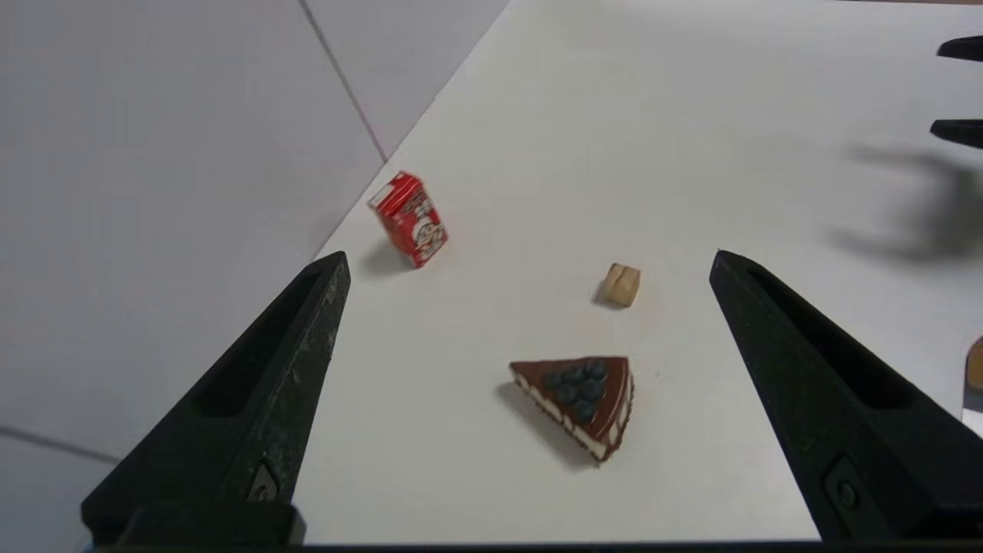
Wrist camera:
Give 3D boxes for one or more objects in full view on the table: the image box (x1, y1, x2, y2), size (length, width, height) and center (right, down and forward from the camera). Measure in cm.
chocolate cake slice: [510, 357, 634, 462], [8.7, 6.6, 4.8], [6.2, 10.3, 37.2] cm
small wooden block: [601, 263, 640, 307], [3.0, 2.7, 2.6], [11.4, 1.1, 43.2] cm
red carton: [369, 172, 448, 268], [4.9, 2.5, 9.5], [-7.7, -4.9, 48.2] cm

